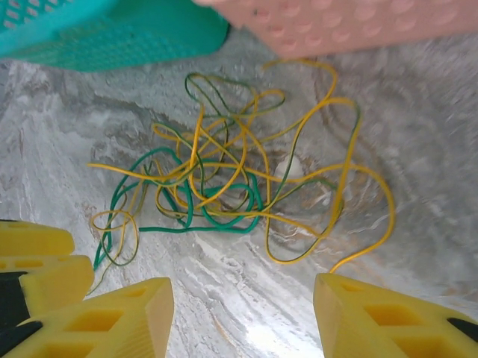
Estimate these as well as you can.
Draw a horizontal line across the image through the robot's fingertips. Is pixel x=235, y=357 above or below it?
Below
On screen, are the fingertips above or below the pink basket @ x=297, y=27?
Below
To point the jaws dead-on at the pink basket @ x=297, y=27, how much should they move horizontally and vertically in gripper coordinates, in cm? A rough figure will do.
Right: 3 cm / up: 8 cm
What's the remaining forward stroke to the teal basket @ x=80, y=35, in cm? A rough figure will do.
10 cm
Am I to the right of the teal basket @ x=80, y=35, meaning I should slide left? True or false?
True
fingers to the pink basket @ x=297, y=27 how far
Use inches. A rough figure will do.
5 in
